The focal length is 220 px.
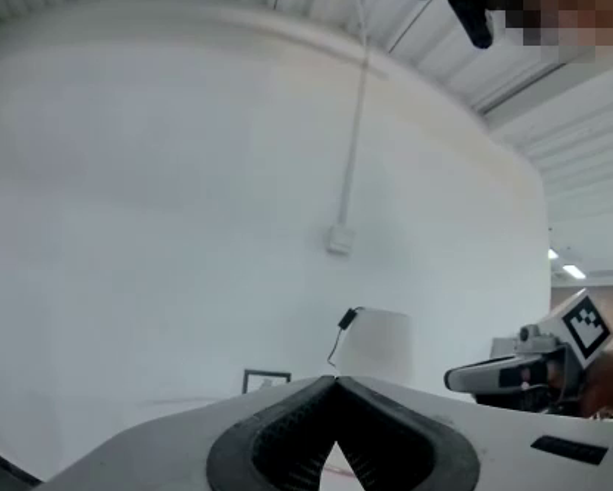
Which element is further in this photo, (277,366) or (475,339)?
(475,339)

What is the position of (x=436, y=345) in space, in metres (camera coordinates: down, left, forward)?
(0.437, -0.571, 0.823)

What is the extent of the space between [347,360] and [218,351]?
40.2 cm

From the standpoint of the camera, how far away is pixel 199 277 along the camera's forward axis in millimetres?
666

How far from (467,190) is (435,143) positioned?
1.041 feet

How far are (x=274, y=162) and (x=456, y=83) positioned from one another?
4.795 feet

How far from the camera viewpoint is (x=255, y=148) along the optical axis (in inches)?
31.13

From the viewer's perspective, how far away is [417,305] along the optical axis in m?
0.834

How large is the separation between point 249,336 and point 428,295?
73.3 centimetres

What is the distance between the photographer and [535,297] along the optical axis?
43.72 inches

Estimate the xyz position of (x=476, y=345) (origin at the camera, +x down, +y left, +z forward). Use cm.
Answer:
(50.4, -86.8, 88.3)

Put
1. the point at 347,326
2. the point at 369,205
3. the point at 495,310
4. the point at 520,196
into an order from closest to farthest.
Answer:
the point at 347,326 → the point at 369,205 → the point at 495,310 → the point at 520,196

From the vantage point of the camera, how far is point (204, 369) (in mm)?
610

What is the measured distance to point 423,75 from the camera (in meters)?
1.174

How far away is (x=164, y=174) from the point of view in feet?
2.283

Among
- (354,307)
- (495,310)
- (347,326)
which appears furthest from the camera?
(495,310)

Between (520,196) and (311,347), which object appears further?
(520,196)

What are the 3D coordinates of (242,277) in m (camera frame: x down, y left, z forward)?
(0.101, 0.205, 0.697)

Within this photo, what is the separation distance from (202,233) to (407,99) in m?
1.231

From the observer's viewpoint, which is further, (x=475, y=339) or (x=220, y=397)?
(x=475, y=339)

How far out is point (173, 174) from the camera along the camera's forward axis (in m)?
0.704

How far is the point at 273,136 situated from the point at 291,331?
709 millimetres

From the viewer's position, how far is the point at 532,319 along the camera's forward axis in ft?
3.501
